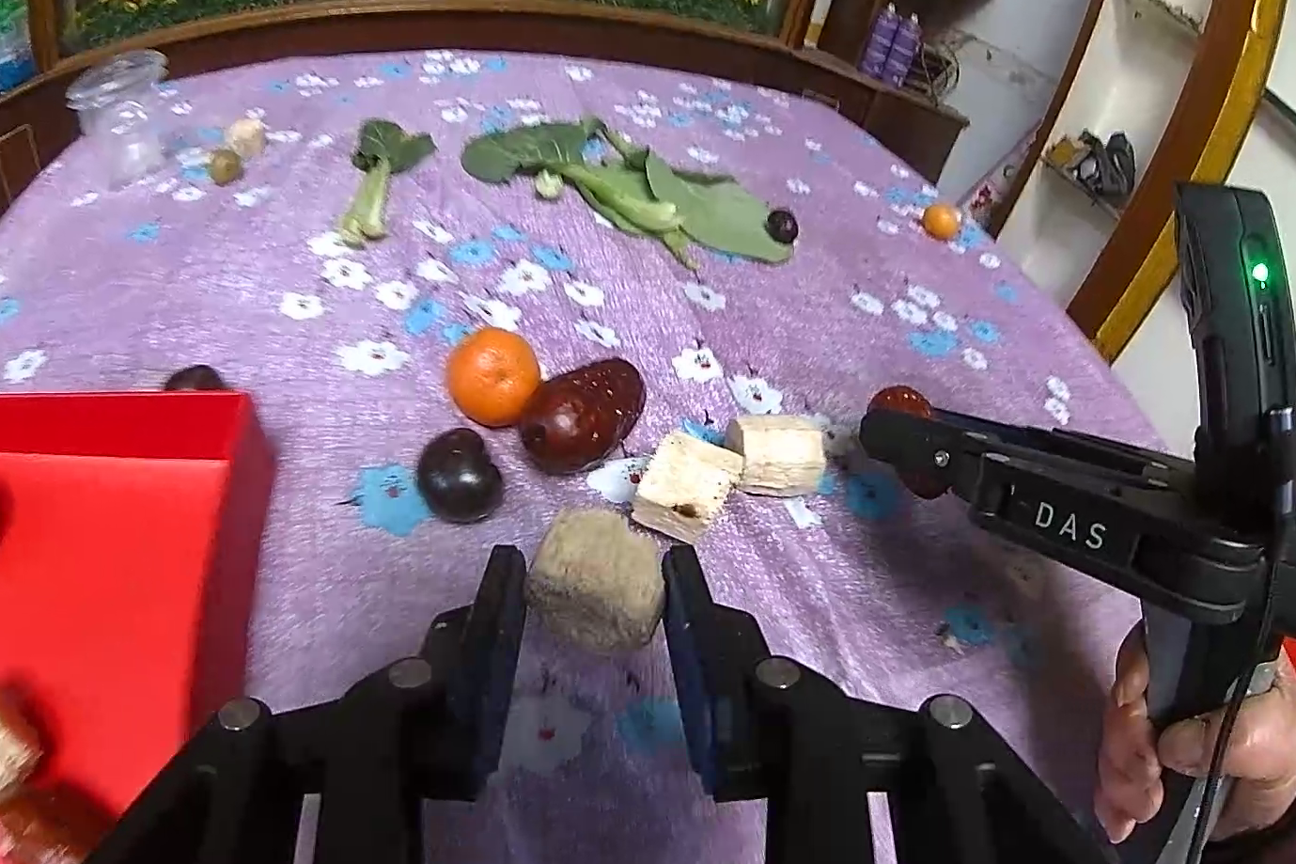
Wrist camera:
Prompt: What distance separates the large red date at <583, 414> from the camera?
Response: 7.1 inches

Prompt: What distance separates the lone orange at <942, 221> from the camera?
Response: 16.3 inches

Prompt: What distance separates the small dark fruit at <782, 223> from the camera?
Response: 13.3 inches

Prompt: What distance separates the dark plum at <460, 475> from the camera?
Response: 6.5 inches

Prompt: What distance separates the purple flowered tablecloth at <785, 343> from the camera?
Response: 10.6 inches

